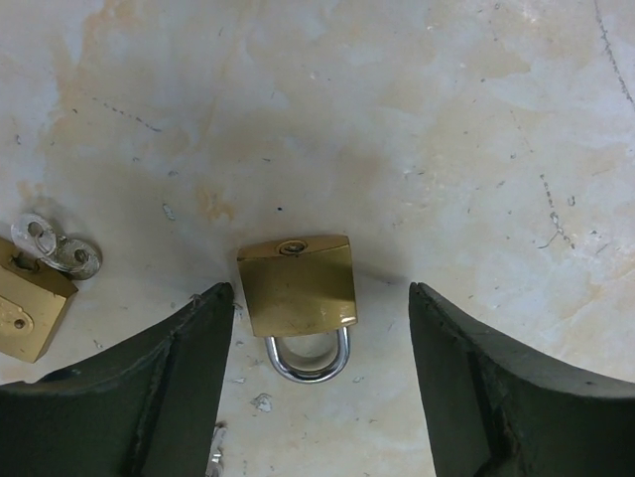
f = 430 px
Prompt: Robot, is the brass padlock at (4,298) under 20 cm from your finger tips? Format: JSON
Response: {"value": true}

